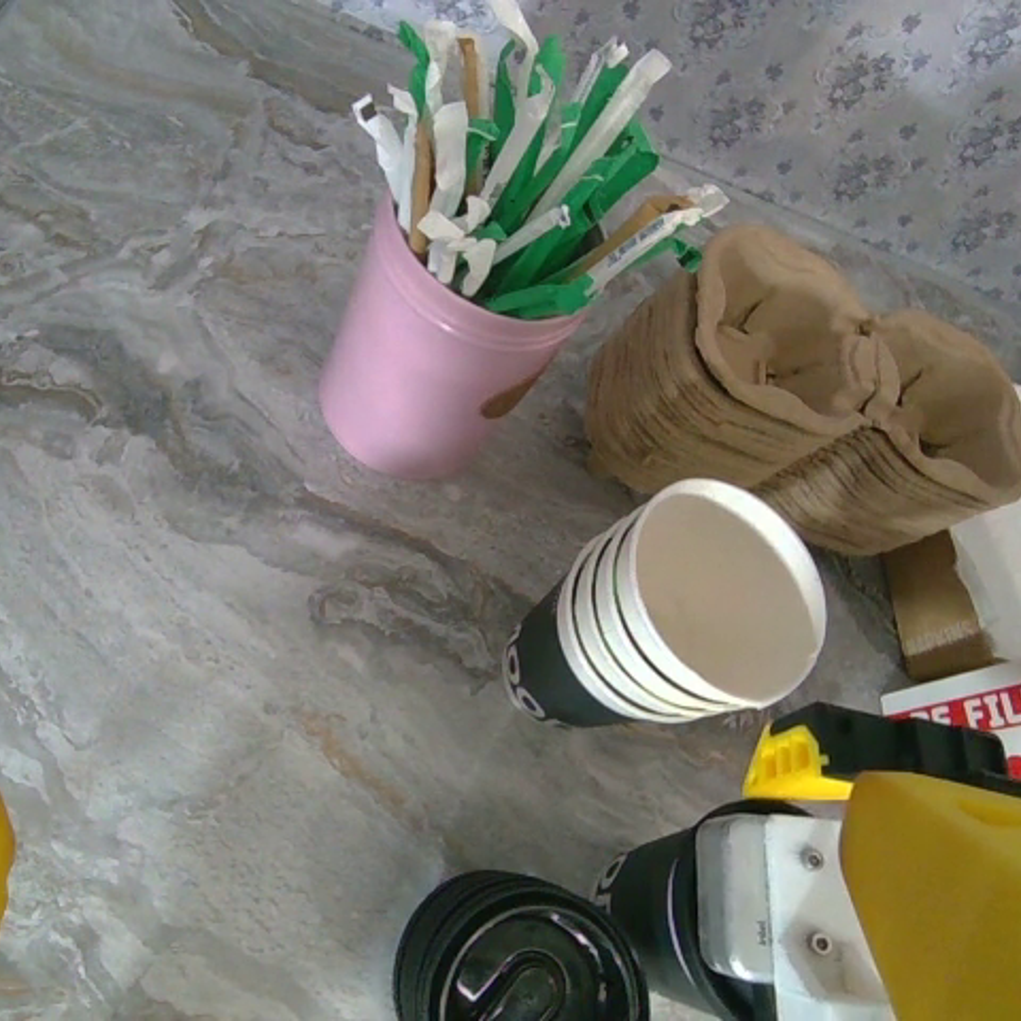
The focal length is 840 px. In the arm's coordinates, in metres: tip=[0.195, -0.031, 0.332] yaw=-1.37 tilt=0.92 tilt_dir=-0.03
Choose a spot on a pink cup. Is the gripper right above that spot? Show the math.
Pink cup: at (426, 366)
Spot straight below the gripper: (220, 880)
Offset right in the picture ≈ 0.064 m
Offset up in the picture ≈ 0.216 m
Picture right, in the arm's axes = (cos(yaw), sin(yaw)) = (cos(-1.37), sin(-1.37)) = (0.199, -0.980)
Picture up, in the arm's axes = (-sin(yaw), cos(yaw)) = (0.980, 0.199)
Move = offset right × picture right + offset up × picture up = 0.064 × (0.199, -0.980) + 0.216 × (0.980, 0.199) = (0.224, -0.020) m
Goal = tip + move = (0.195, -0.031) + (0.224, -0.020) = (0.419, -0.051) m
Length of the move = √(0.224² + (-0.020)²) = 0.225 m
Lined up (within 0.02 m)? 0.225 ≥ 0.02, so no
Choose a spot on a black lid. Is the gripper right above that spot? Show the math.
Black lid: at (511, 947)
Spot straight below the gripper: (220, 880)
Offset right in the picture ≈ 0.114 m
Offset up in the picture ≈ -0.025 m
Picture right, in the arm's axes = (cos(yaw), sin(yaw)) = (cos(-1.37), sin(-1.37)) = (0.199, -0.980)
Picture up, in the arm's axes = (-sin(yaw), cos(yaw)) = (0.980, 0.199)
Move = offset right × picture right + offset up × picture up = 0.114 × (0.199, -0.980) + (-0.025) × (0.980, 0.199) = (-0.002, -0.117) m
Goal = tip + move = (0.195, -0.031) + (-0.002, -0.117) = (0.193, -0.148) m
Length of the move = √((-0.002)² + (-0.117)²) = 0.117 m
Lined up (within 0.02 m)? 0.117 ≥ 0.02, so no
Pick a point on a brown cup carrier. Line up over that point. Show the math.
Brown cup carrier: at (875, 426)
Spot straight below the gripper: (220, 880)
Offset right in the picture ≈ 0.289 m
Offset up in the picture ≈ 0.206 m
Picture right, in the arm's axes = (cos(yaw), sin(yaw)) = (cos(-1.37), sin(-1.37)) = (0.199, -0.980)
Picture up, in the arm's axes = (-sin(yaw), cos(yaw)) = (0.980, 0.199)
Move = offset right × picture right + offset up × picture up = 0.289 × (0.199, -0.980) + 0.206 × (0.980, 0.199) = (0.259, -0.242) m
Goal = tip + move = (0.195, -0.031) + (0.259, -0.242) = (0.454, -0.273) m
Length of the move = √(0.259² + (-0.242)²) = 0.354 m
Lined up to begin with (within 0.02 m)? 0.354 ≥ 0.02, so no
